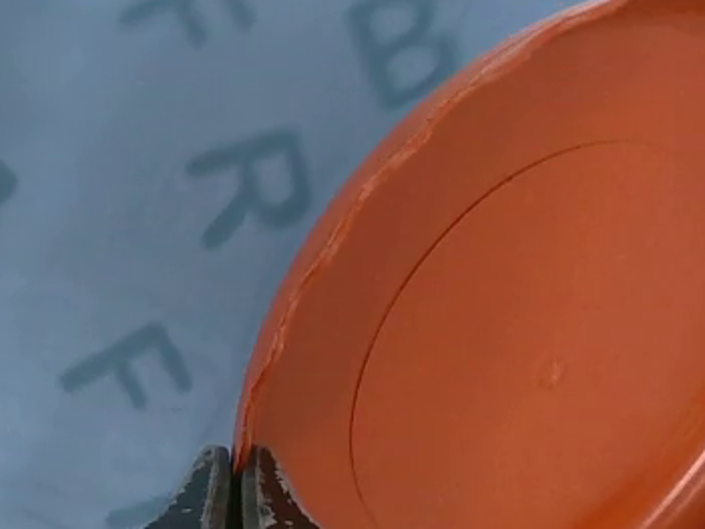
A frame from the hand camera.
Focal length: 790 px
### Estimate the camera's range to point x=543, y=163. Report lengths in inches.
6.2

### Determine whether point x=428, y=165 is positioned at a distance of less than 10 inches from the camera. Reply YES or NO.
YES

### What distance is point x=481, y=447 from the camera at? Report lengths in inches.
6.9

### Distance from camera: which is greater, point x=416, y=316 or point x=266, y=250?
point x=266, y=250

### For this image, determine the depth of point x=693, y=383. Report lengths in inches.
8.0

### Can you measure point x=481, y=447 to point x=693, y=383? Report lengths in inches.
2.5

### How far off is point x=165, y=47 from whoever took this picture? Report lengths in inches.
15.2

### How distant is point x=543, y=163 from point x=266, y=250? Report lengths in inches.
9.6

